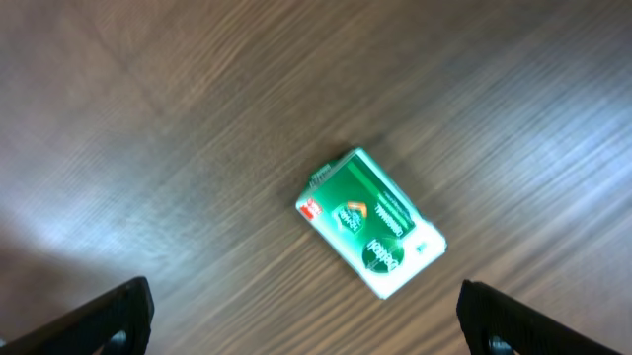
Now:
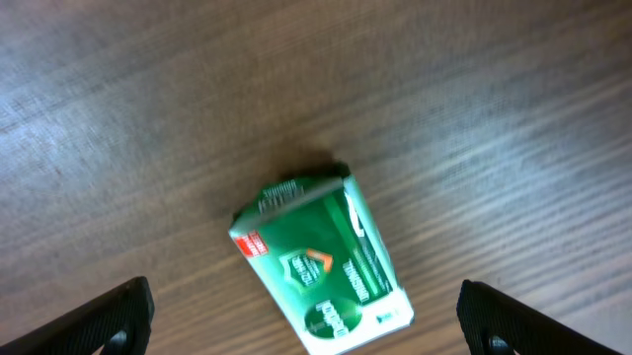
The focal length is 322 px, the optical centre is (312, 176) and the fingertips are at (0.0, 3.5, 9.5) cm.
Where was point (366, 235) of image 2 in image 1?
[383, 183]
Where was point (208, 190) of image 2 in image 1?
[278, 190]
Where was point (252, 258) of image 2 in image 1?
[313, 219]
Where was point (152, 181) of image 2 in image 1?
[244, 192]
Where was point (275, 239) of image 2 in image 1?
[324, 200]
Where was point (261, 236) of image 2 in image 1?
[314, 200]
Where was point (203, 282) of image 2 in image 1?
[290, 259]
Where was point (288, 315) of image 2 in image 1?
[350, 258]
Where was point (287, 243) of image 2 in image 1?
[333, 201]
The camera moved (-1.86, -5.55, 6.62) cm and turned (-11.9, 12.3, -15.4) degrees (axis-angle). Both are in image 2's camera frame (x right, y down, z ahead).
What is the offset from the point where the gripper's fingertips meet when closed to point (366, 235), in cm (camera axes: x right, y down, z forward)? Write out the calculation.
Match in image 1: (383, 183)
Lens distortion: small
With the camera's turn undone = (383, 183) rotated by (11.9, -12.3, 15.4) degrees = (318, 126)
Shift in y = 126 − 235 = -109 px
Pixels from centre = 126 − 176 = -50 px
Depth = (focal length × move down − pixels from centre × move ahead) ÷ shift = (322 × (-5.55) − (-50) × 6.62) ÷ (-109) = (-1787.1 − (-331)) ÷ (-109) = -1456.1 ÷ (-109) = 13.4 cm
Right of the camera = (x − centre x) × depth ÷ focal length = (366 − 312) × 13.4 ÷ 322 = 2.2 cm
Down from the camera = (y − centre y) × depth ÷ focal length = (235 − 176) × 13.4 ÷ 322 = 2.5 cm
From the fingertips = (right, down, depth) − fingertips = (2.2, 2.5, 13.4) − (0.0, 3.5, 9.5) = (2.2, -1.0, 3.9) cm
Between the fingers? no
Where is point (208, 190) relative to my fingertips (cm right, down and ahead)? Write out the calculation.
Match in image 1: (278, 190)
Lens distortion: small
With the camera's turn undone = (278, 190) rotated by (11.9, -12.3, 15.4) degrees = (211, 102)
Shift in y = 102 − 190 = -88 px
Pixels from centre = 102 − 176 = -74 px
Depth = (focal length × move down − pixels from centre × move ahead) ÷ shift = (322 × (-5.55) − (-74) × 6.62) ÷ (-88) = (-1787.1 − (-489.88)) ÷ (-88) = -1297.22 ÷ (-88) = 14.7 cm
Right of the camera = (x − centre x) × depth ÷ focal length = (208 − 312) × 14.7 ÷ 322 = -4.7 cm
Down from the camera = (y − centre y) × depth ÷ focal length = (190 − 176) × 14.7 ÷ 322 = 0.6 cm
From the fingertips = (right, down, depth) − fingertips = (-4.7, 0.6, 14.7) − (0.0, 3.5, 9.5) = (-4.7, -2.9, 5.2) cm
Between the fingers? no
